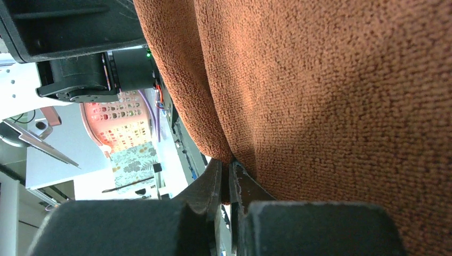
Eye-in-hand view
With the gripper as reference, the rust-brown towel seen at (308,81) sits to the right.
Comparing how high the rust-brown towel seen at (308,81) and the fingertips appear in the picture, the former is higher.
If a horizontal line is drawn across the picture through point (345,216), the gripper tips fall above it.
